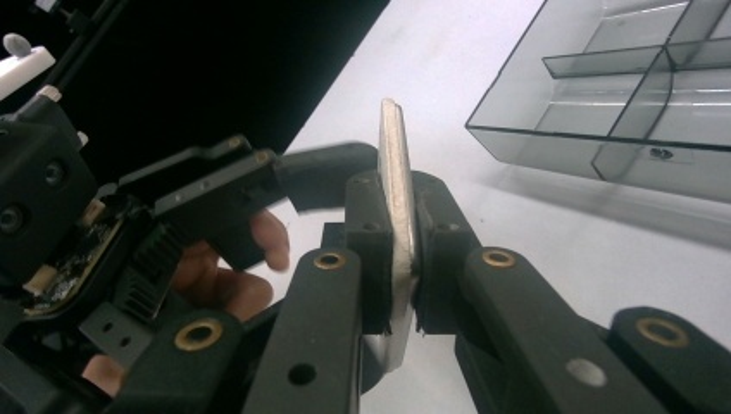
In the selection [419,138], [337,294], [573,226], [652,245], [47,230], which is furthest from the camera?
[419,138]

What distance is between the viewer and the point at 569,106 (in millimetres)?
208

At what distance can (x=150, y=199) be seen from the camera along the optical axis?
14.7 centimetres

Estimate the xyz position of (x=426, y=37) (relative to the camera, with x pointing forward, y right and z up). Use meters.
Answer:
(0.391, 0.065, 0.177)

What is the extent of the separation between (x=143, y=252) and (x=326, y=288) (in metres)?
0.096

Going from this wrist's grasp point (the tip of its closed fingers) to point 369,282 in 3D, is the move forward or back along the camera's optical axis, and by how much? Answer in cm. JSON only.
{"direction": "back", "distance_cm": 3.2}

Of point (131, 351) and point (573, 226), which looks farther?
point (573, 226)

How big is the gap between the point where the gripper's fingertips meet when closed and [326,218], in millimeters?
232

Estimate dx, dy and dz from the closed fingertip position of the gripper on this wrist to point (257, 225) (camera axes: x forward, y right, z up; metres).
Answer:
(0.043, -0.053, -0.001)

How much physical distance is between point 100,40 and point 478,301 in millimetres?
1188

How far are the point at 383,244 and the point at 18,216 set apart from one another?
0.377 feet

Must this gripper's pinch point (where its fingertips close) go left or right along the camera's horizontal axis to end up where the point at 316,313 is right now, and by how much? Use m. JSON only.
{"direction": "left", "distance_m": 0.016}

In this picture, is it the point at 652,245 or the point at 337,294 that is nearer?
the point at 337,294

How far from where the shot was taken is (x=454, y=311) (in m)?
0.080

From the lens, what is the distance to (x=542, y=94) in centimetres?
21.3

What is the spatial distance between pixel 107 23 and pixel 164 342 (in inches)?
45.75

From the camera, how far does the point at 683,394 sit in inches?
1.84

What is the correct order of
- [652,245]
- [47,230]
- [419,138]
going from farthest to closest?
[419,138], [652,245], [47,230]

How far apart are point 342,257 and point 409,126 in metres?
0.266

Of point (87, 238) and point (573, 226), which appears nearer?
point (87, 238)

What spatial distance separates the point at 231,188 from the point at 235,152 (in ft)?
0.073

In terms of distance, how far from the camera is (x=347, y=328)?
5.6 cm

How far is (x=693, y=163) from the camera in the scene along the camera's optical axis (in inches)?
4.57

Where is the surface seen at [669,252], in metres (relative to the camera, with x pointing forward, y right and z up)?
(0.140, 0.115, -0.017)

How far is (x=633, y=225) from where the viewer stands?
6.05 inches

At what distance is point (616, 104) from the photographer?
186 millimetres

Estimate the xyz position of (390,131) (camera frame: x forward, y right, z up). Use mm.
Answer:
(120, 8, 24)
